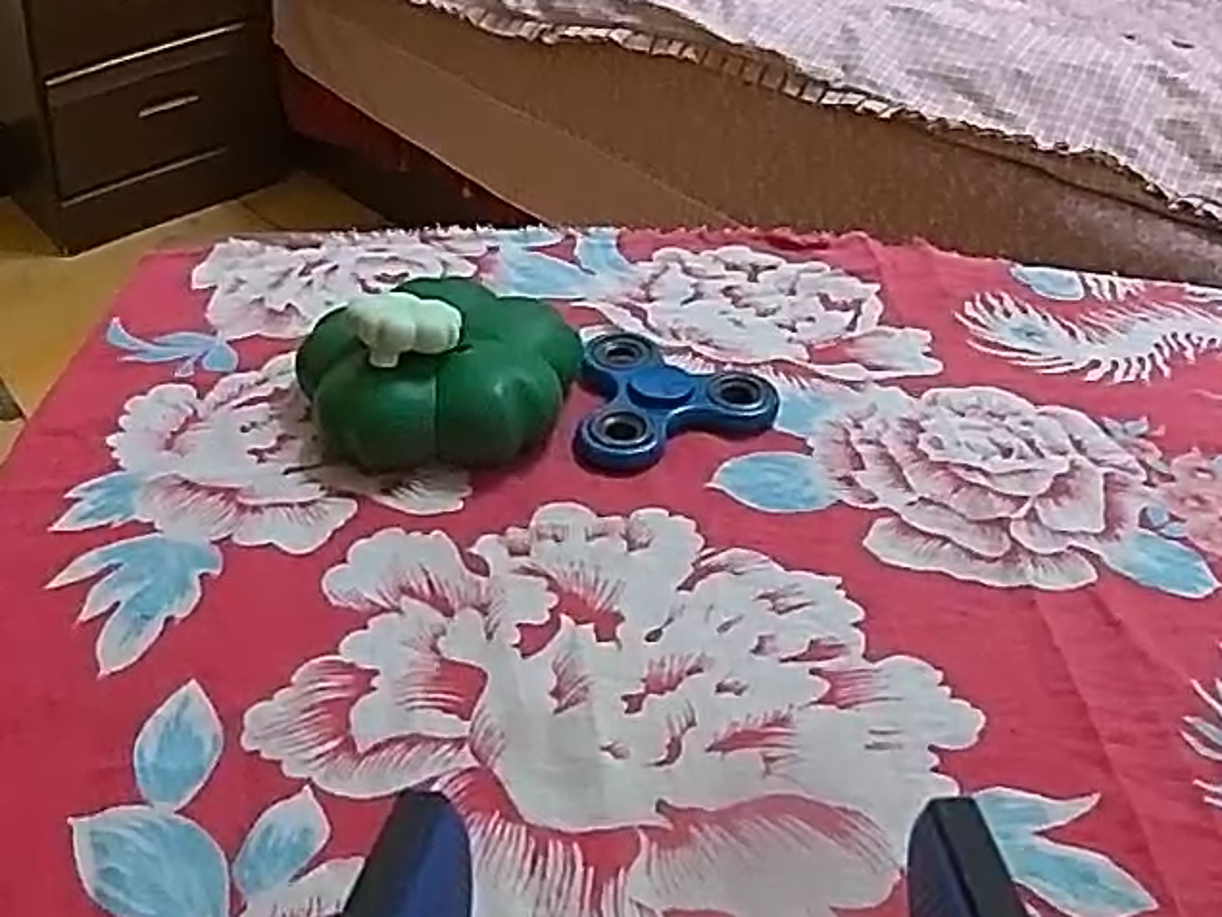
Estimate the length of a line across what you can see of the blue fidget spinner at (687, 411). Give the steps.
Actual span ≈ 5.9 cm
Opposite edges: (599, 401), (774, 421)
Span in the image = √((774 - 599)² + (421 - 401)²) = 176 px
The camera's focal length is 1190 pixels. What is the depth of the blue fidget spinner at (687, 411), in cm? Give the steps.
Depth = focal length × actual span / span in the image = 1190 × 5.9 / 176 = 39.9 cm
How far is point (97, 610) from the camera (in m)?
0.31
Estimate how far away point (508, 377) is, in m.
0.37
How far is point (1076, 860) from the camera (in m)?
0.27
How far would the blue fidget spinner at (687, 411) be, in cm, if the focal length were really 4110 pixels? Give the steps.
Depth = focal length × actual span / span in the image = 4110 × 5.9 / 176 = 137.8 cm
